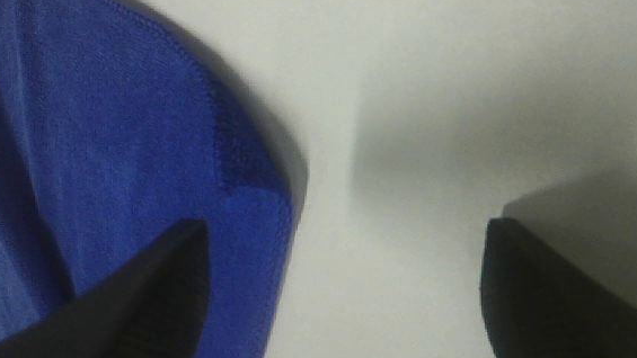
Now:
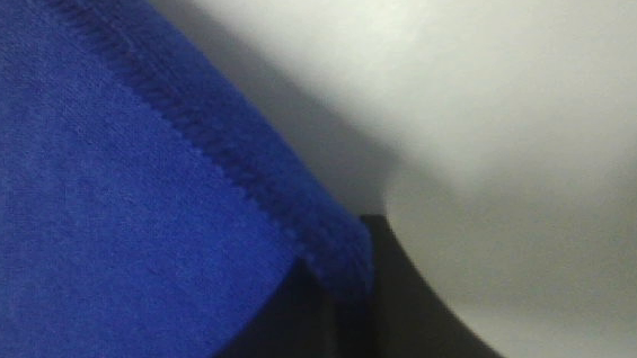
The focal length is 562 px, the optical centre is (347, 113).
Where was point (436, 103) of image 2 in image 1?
out of view
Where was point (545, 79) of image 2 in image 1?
out of view
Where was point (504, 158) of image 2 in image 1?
out of view
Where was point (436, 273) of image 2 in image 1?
[282, 94]
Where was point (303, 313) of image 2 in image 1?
on the gripper
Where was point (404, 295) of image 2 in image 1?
on the gripper
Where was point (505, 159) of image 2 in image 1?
out of view
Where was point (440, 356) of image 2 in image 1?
on the gripper
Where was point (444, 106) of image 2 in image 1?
out of view
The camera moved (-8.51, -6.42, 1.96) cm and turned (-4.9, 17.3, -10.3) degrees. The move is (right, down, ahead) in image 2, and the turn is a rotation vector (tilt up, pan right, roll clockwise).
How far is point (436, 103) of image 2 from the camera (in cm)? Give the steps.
Match in image 1: out of view, so can't triangulate
Depth by eye ≈ 12.1 cm
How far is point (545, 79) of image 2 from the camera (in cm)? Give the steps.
Match in image 1: out of view, so can't triangulate
Depth by eye ≈ 11.1 cm
